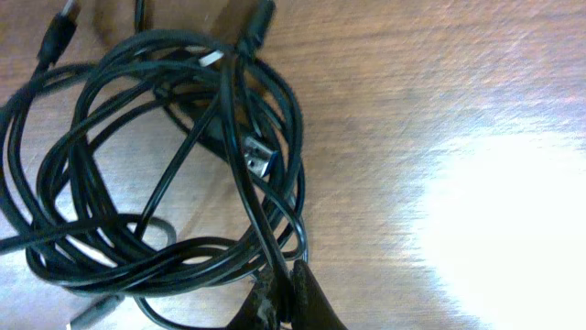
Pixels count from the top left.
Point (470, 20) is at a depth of 11.8 centimetres.
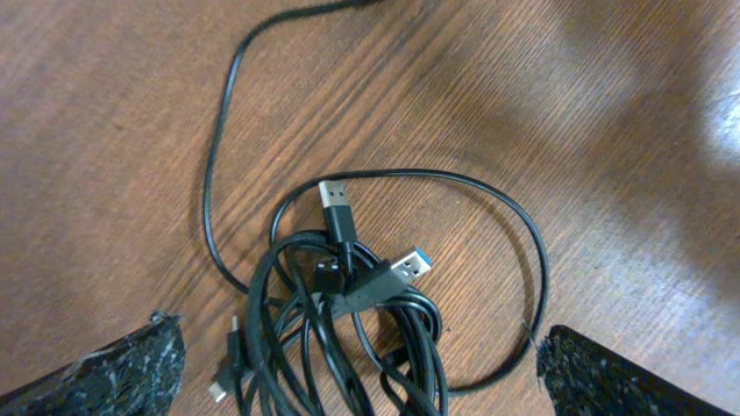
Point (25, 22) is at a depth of 19.9 centimetres.
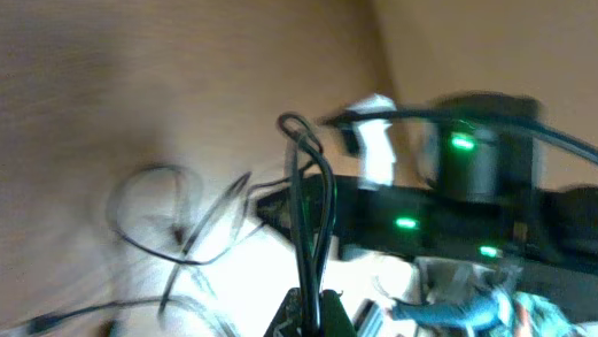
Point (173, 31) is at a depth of 41.6 centimetres.
